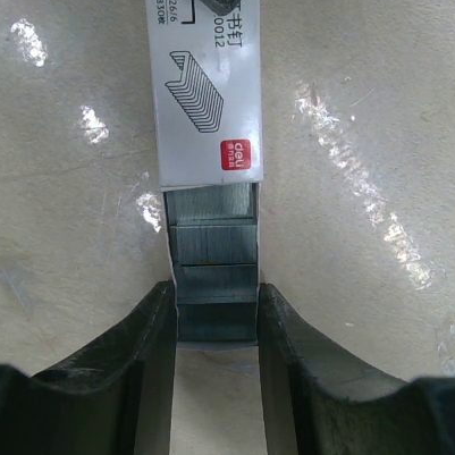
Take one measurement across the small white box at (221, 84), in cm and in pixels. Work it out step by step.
Real span ≈ 2.9 cm
Endpoints: (154, 86), (260, 83)
Span in pixels = √((260 − 154)² + (86 − 83)²) = 106 px
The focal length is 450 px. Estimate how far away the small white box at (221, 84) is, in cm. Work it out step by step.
Distance from the camera = focal length × real span ÷ span in pixels = 450 × 2.9 ÷ 106 = 12.3 cm
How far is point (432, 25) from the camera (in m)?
0.13
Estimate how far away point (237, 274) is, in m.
0.14
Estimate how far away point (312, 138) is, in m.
0.14
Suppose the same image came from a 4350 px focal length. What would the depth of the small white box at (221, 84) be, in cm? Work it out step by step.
Distance from the camera = focal length × real span ÷ span in pixels = 4350 × 2.9 ÷ 106 = 119.0 cm
